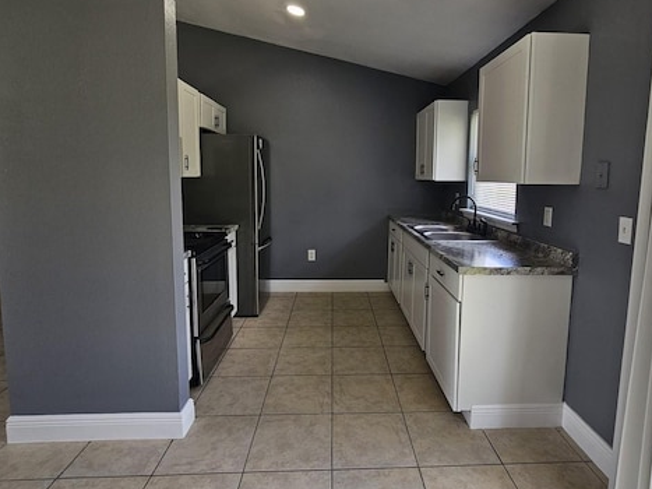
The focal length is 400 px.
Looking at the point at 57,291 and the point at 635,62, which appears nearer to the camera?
the point at 635,62

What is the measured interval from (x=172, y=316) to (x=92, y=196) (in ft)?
2.29

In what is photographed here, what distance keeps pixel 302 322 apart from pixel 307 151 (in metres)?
1.89

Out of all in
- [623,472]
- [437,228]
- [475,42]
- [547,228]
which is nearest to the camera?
[623,472]

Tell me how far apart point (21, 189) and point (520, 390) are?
2715mm

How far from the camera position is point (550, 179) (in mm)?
1990

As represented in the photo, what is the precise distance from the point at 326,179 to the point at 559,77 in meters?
2.89

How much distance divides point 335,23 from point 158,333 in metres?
2.72

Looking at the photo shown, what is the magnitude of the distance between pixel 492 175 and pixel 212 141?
98.5 inches

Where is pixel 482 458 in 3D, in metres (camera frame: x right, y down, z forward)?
(0.76, 1.03, 1.96)

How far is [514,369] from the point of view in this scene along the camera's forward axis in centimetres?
214

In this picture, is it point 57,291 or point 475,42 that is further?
point 475,42

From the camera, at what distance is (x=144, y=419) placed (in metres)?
2.21

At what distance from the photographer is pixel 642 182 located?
1379mm

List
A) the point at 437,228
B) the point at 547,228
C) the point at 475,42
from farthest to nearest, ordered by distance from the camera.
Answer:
1. the point at 437,228
2. the point at 475,42
3. the point at 547,228

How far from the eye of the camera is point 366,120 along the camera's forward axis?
14.5ft

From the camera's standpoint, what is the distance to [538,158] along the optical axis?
1.97m

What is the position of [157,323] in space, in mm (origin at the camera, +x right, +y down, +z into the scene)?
(-839, 385, 2112)

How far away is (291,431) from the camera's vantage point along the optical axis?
2228 mm

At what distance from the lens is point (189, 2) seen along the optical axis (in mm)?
3543

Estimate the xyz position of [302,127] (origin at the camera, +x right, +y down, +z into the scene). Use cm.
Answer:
(-26, -133, 443)

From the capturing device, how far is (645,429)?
4.69 ft

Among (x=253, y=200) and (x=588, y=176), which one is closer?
(x=588, y=176)
